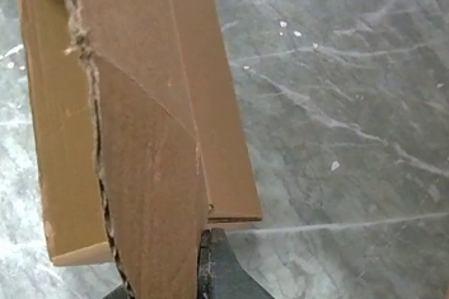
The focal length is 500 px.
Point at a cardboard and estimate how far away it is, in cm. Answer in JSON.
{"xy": [144, 162], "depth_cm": 8.7}
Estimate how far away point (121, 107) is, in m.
0.082
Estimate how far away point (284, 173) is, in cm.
28.2
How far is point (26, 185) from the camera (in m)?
0.302
